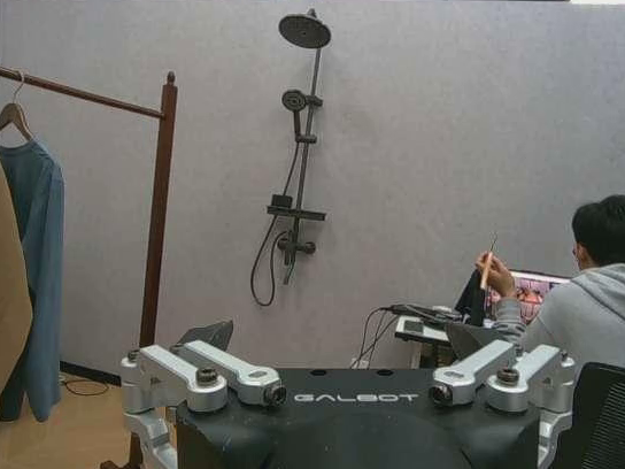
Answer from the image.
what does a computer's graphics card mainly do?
renders images for the display

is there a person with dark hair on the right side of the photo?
yes, there's a person with dark hair on the right.

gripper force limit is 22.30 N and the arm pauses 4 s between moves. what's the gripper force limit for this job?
the gripper force limit is 22.30 N.

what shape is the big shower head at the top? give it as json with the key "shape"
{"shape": "round"}

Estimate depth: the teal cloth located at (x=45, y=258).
3.4 feet

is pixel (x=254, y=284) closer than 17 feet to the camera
yes

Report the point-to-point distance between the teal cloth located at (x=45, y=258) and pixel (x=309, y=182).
4.3 feet

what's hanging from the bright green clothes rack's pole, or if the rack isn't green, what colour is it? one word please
brown

